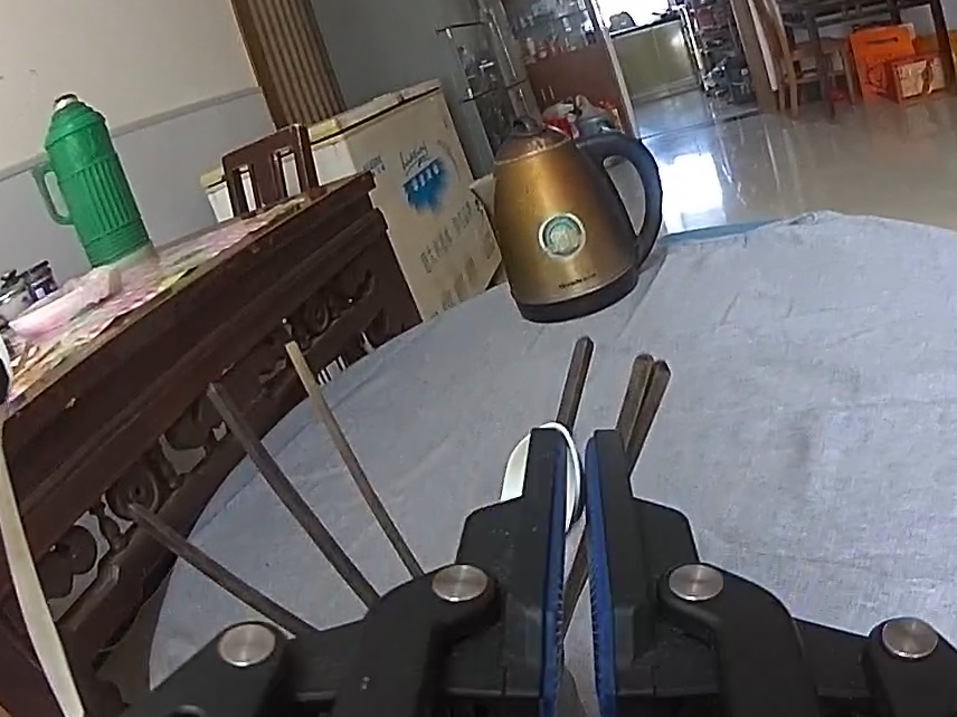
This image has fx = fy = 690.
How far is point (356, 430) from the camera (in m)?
0.695
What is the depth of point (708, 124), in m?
4.616
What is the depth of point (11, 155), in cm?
131.5
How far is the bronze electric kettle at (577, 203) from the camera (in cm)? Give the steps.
True size ~ 20.6 cm
Edges: (572, 318), (580, 140)
Size in pixels = sqrt((580 - 572)**2 + (318 - 140)**2) = 178 px
Depth = focal length * true size / size in pixels = 690 * 20.6 / 178 = 79.9 cm
